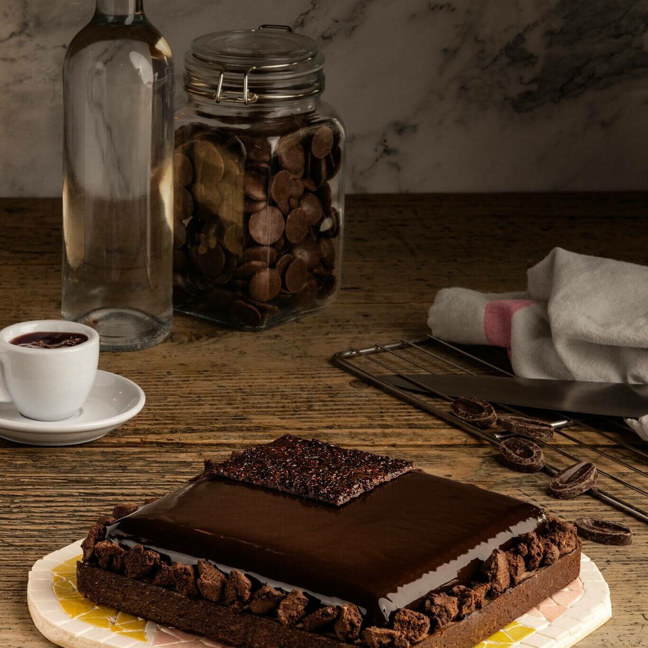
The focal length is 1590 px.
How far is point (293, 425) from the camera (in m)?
0.96
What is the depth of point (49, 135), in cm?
143.6
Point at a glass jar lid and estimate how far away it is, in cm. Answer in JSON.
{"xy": [253, 66], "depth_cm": 106.9}
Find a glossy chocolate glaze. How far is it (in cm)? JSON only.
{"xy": [337, 539], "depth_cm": 73.4}
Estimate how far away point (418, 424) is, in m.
0.96
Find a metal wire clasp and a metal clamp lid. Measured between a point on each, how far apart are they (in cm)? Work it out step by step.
Metal wire clasp: at (246, 92), depth ~ 106.2 cm
Metal clamp lid: at (248, 96), depth ~ 107.2 cm
Gap in the image plane ~ 0.2 cm
Depth gap = 107.2 - 106.2 = 1.0 cm
Distance = sqrt(gap in the image plane**2 + depth gap**2) = sqrt(0.2**2 + 1.0**2) = 1.0 cm
